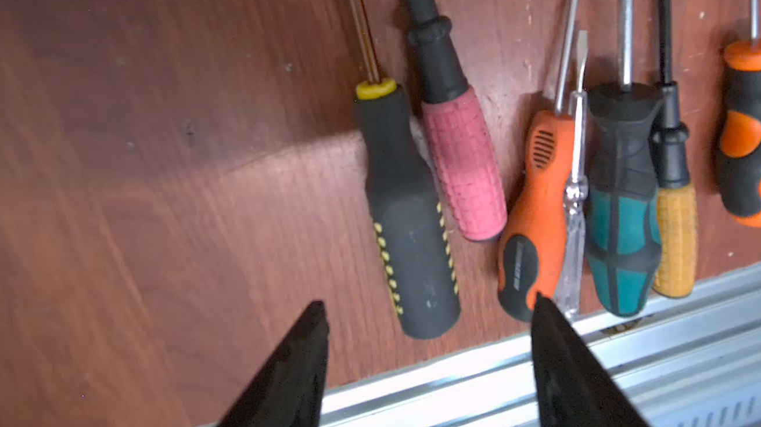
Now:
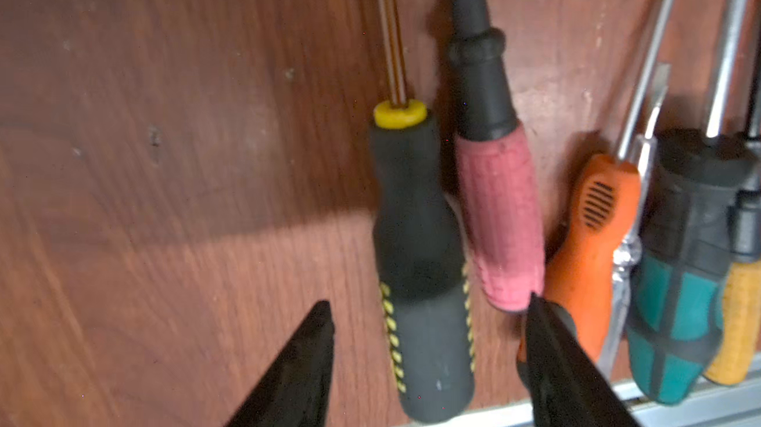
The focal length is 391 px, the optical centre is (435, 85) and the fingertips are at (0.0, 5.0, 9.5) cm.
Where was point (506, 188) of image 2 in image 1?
[463, 138]
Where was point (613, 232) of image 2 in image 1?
[557, 170]
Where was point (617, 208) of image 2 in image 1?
[558, 149]
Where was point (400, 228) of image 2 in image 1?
[385, 177]
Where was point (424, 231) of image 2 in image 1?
[403, 178]
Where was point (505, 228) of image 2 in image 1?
[466, 170]
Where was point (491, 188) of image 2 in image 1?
[451, 139]
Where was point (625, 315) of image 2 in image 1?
[583, 244]
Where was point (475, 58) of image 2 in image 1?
[427, 39]
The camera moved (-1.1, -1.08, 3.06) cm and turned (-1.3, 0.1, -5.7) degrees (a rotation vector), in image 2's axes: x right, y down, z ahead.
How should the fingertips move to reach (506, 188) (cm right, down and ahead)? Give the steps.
Same point in image 1: (463, 138)
Lens distortion: small
Without the rotation = (463, 138) rotated by (1.3, -0.1, 5.7) degrees = (457, 131)
Parallax in y = 131 − 188 = -57 px
Pixels from centre = 131 − 85 = 46 px
Depth = (focal length × move down − pixels from centre × move ahead) / parallax = (391 × (-1.08) − 46 × 3.06) / (-57) = (-422.28 − 140.76) / (-57) = -563.04 / (-57) = 9.9 cm
Right of the camera ≈ 1.8 cm
Down from the camera ≈ 2.4 cm
Offset = (right, down, depth) − fingertips = (1.8, 2.4, 9.9) − (0.0, 5.0, 9.5) = (1.8, -2.6, 0.4) cm
Would the fingertips close on that exact spot? no
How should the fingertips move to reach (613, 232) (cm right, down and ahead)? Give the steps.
Same point in image 1: (557, 170)
Lens distortion: small
Without the rotation = (557, 170) rotated by (1.3, -0.1, 5.7) degrees = (547, 172)
Parallax in x = 547 − 613 = -66 px
Pixels from centre = 547 − 435 = 112 px
Depth = (focal length × move right − pixels from centre × move ahead) / parallax = (391 × (-1.1) − 112 × 3.06) / (-66) = (-430.1 − 342.72) / (-66) = -772.82 / (-66) = 11.7 cm
Right of the camera ≈ 5.3 cm
Down from the camera ≈ 4.1 cm
Offset = (right, down, depth) − fingertips = (5.3, 4.1, 11.7) − (0.0, 5.0, 9.5) = (5.3, -0.9, 2.2) cm
Would the fingertips close on that exact spot? no
